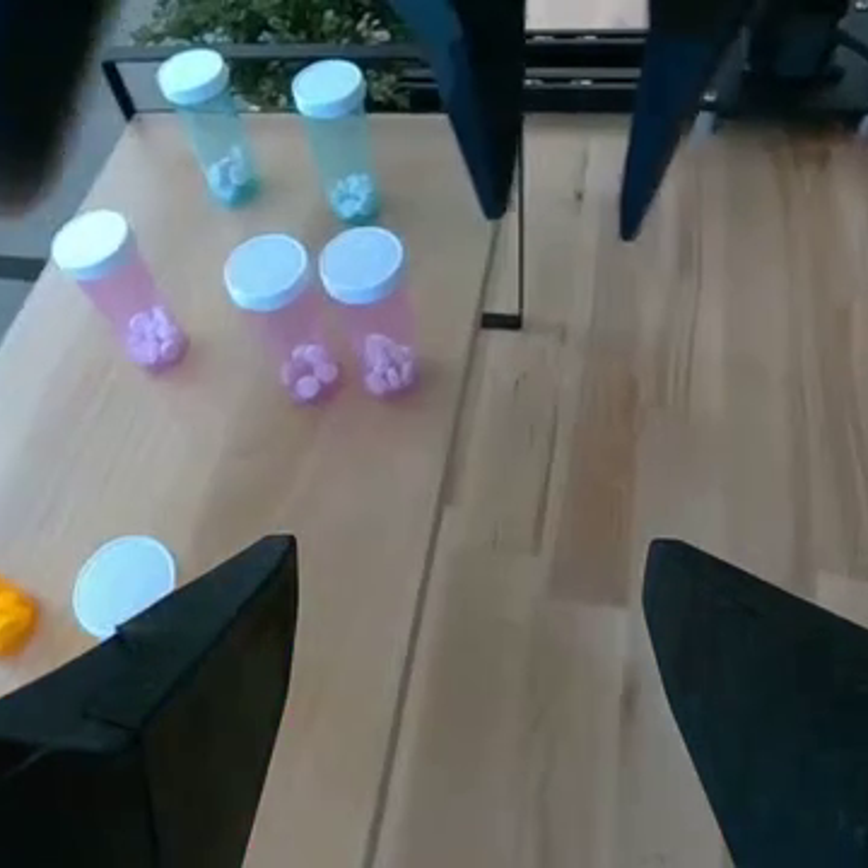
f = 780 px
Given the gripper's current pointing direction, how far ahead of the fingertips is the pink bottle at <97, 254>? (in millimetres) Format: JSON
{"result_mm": 169}
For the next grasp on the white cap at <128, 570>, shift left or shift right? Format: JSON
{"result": "left"}
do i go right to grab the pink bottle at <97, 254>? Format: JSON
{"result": false}
